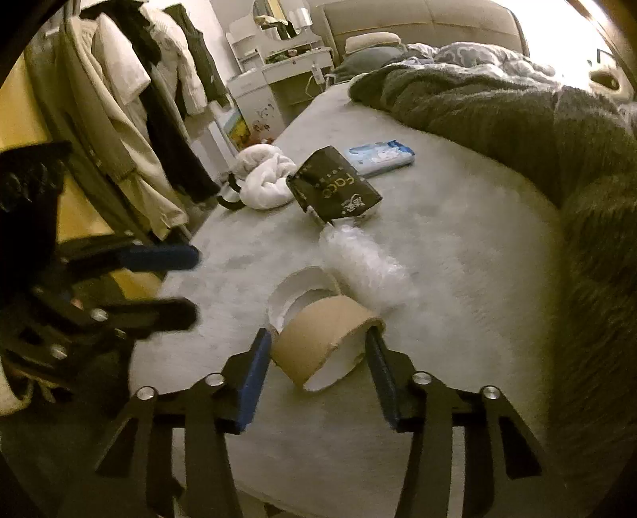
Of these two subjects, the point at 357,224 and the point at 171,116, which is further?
the point at 171,116

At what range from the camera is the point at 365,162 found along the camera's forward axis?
0.806 feet

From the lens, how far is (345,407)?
0.366 feet

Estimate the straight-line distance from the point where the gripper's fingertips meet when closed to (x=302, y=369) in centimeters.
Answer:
3.6

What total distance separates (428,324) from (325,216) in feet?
0.378

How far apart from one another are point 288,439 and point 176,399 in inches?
2.81

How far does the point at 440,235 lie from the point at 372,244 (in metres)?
0.064

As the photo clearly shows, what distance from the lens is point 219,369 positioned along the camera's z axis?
0.479 feet

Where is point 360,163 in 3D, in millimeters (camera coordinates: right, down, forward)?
(45, -113, 246)

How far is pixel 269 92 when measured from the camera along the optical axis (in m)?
1.385

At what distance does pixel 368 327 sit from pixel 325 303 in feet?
0.074

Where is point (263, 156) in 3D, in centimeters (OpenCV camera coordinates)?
(-6.9, -14.0, 28.0)

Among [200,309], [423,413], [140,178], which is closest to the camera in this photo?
[423,413]

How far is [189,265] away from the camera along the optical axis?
5.91 inches

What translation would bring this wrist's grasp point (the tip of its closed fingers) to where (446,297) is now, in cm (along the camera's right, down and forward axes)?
(7.8, -1.9, 0.7)

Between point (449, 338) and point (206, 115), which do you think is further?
point (206, 115)

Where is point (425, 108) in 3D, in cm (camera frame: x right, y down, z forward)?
(15.4, -23.0, 27.3)

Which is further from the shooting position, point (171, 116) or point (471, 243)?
point (171, 116)

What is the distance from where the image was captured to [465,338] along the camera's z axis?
0.115 metres

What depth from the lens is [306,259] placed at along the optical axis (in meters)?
0.193

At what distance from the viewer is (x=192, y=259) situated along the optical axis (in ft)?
0.489

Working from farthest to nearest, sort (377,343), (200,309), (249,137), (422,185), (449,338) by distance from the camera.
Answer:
(249,137), (422,185), (200,309), (449,338), (377,343)

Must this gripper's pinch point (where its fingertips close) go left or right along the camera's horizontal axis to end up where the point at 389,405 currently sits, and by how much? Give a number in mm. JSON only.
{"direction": "right", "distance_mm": 23}

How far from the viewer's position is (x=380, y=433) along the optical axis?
0.097m

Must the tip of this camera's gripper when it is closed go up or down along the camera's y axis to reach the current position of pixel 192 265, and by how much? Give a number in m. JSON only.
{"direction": "up", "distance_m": 0.039}

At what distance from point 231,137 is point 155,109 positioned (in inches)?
39.81

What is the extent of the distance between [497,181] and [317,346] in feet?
0.755
